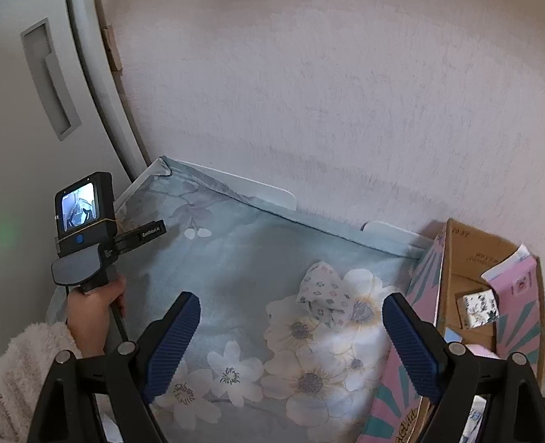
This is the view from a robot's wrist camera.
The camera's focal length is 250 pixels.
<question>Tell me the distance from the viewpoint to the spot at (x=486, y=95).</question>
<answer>About 13.1 cm.</answer>
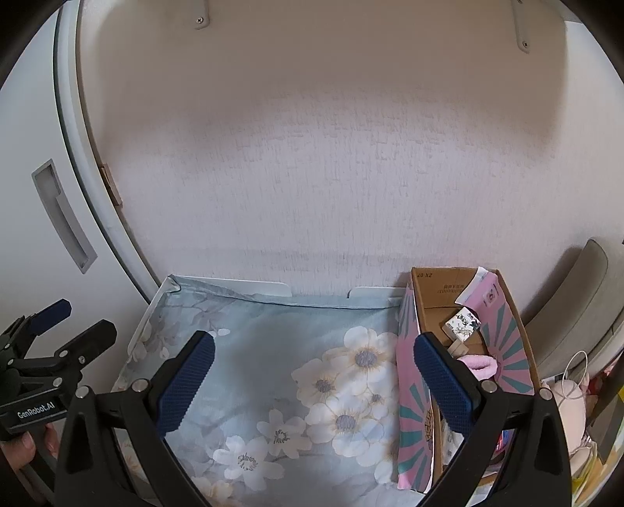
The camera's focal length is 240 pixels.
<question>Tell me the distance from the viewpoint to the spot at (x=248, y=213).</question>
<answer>About 32.6 cm.</answer>
